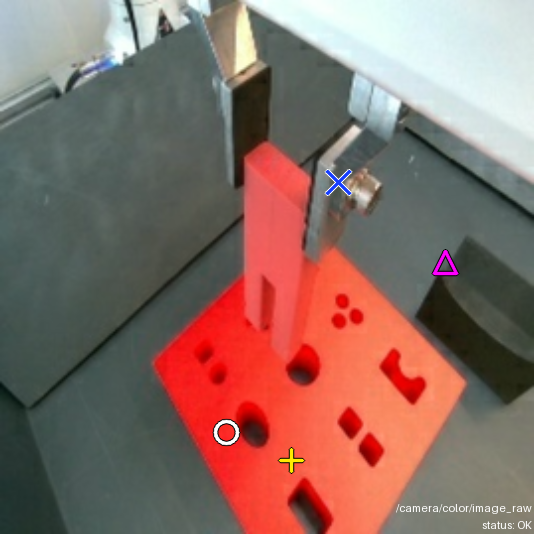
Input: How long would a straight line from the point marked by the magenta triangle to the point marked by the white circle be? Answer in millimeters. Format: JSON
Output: {"result_mm": 345}
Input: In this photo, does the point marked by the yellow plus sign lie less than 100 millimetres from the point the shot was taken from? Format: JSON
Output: {"result": false}
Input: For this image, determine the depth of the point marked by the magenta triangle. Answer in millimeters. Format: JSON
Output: {"result_mm": 451}
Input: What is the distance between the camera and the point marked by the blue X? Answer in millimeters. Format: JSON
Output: {"result_mm": 113}
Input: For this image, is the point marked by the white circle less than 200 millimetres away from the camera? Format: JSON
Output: {"result": false}
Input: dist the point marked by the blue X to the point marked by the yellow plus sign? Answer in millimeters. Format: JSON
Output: {"result_mm": 240}
